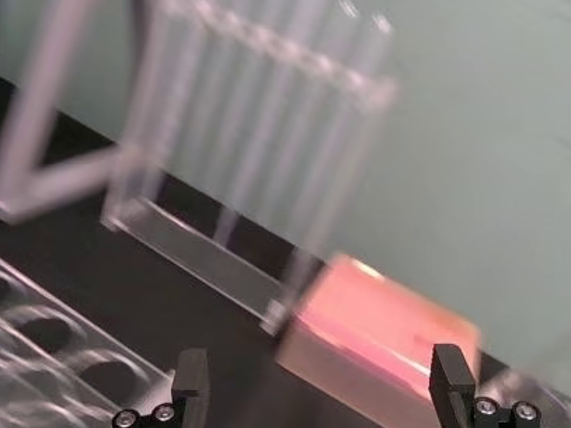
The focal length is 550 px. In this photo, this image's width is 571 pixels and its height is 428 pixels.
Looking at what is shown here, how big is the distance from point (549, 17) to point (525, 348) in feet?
1.412

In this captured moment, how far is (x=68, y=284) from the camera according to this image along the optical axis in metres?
0.369

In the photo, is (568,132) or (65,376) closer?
(65,376)

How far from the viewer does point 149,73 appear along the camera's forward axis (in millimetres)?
377

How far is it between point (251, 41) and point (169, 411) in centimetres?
26.5

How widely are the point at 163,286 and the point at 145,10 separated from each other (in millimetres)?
209

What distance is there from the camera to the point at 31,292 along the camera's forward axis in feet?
1.153

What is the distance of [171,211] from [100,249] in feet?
0.259

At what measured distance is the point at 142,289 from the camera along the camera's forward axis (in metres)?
0.390

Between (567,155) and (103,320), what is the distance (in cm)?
55.1

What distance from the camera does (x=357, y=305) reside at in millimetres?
368

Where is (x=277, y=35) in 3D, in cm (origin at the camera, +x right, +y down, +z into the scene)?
(-0.5, -11.5, 35.1)

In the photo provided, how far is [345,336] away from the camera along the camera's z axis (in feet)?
1.140

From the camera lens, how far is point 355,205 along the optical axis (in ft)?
2.575

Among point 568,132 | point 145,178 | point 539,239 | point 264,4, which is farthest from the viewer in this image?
point 539,239

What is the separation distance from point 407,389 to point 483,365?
14.1 cm

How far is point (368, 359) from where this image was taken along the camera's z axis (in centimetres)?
34.7

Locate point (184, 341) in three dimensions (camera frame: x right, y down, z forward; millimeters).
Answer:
(-65, 82, 361)

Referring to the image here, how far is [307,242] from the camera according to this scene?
0.396 metres

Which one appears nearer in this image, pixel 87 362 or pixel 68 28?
pixel 87 362

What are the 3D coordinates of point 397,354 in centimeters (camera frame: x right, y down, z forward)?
(6.8, 8.5, 34.2)

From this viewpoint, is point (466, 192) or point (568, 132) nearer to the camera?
point (568, 132)

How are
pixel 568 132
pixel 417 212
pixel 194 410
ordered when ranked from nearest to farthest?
pixel 194 410 → pixel 568 132 → pixel 417 212
